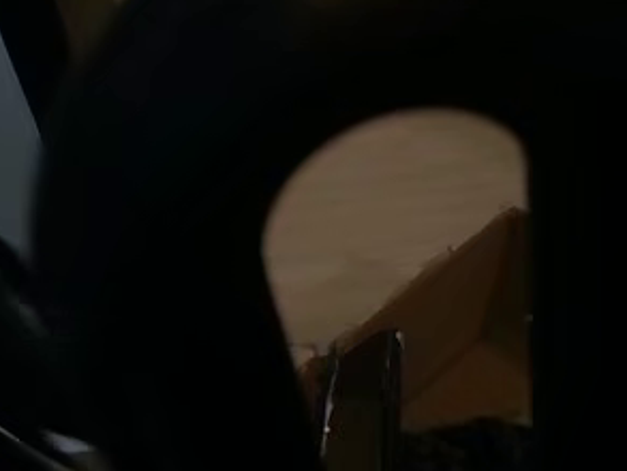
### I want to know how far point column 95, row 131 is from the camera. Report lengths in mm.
Estimated at 72 mm.

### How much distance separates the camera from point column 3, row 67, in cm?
Depth: 45.5 cm.

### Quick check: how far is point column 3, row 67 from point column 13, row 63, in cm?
Around 0.7 cm, point to point.

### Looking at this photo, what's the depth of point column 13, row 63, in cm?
That's 45.2 cm.

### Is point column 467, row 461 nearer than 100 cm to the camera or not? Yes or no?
Yes

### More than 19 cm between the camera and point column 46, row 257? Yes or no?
No

